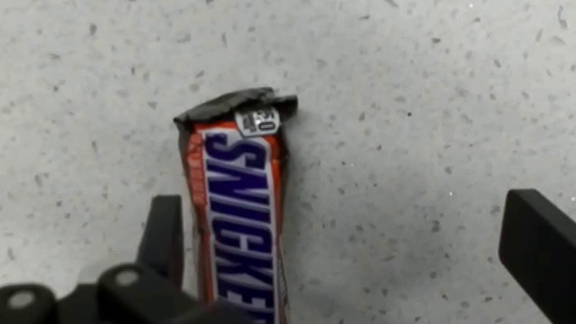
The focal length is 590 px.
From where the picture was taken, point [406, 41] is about 18.6 cm away.
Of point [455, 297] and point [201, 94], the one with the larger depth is point [455, 297].
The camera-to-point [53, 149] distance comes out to 18.3 cm.
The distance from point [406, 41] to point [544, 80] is 4.6 cm.
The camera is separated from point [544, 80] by 19.4 cm.
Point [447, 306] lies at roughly 21.5 cm from the camera.
